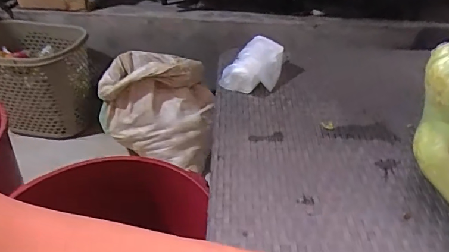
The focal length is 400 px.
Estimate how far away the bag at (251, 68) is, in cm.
77.1
